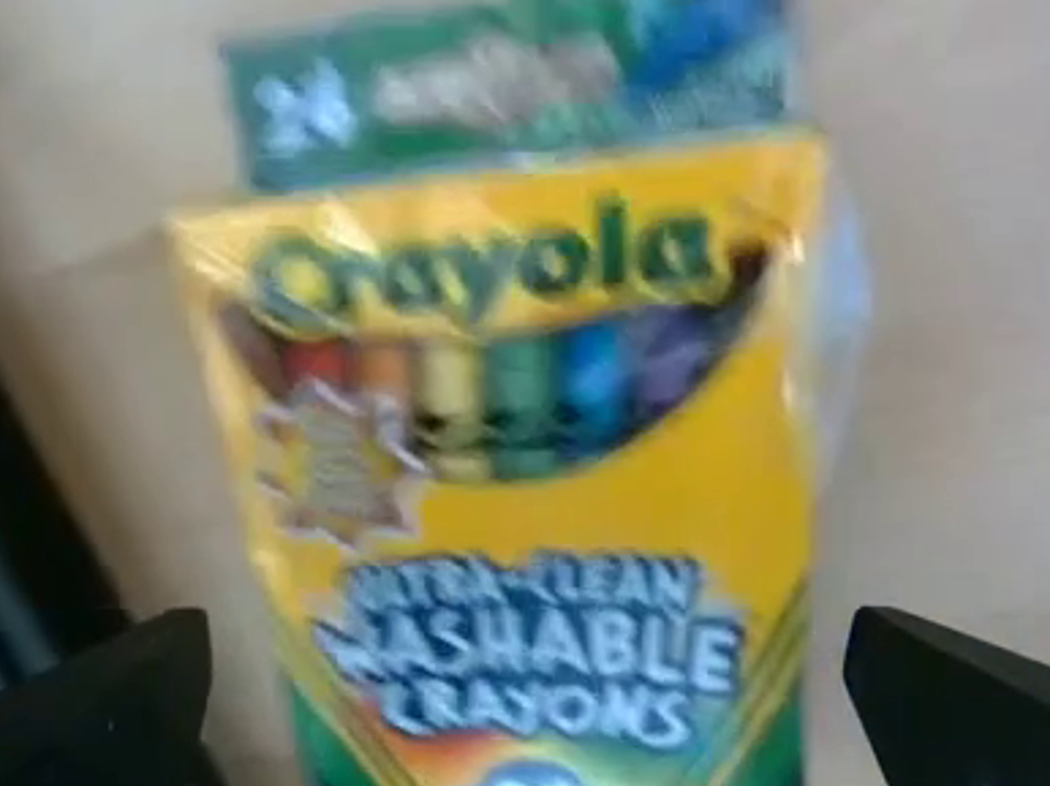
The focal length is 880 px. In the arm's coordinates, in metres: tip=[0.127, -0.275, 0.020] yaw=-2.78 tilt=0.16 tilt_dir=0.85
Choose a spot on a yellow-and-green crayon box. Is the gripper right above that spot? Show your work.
Yellow-and-green crayon box: at (518, 444)
Spot straight below the gripper: (516, 625)
Error right in the image ≈ 0.000 m
Error up in the image ≈ 0.025 m
Image right, in the arm's axes = (cos(yaw), sin(yaw)) = (cos(-2.78), sin(-2.78)) = (-0.935, -0.354)
Image up, in the arm's axes = (-sin(yaw), cos(yaw)) = (0.354, -0.935)
Move = error right × image right + error up × image up = 0.000 × (-0.935, -0.354) + 0.025 × (0.354, -0.935) = (0.009, -0.023) m
Goal = tip + move = (0.127, -0.275) + (0.009, -0.023) = (0.136, -0.298) m
Distance to move = √(0.009² + (-0.023)²) = 0.025 m
Lined up (within 0.02 m)? 0.025 ≥ 0.02, so no
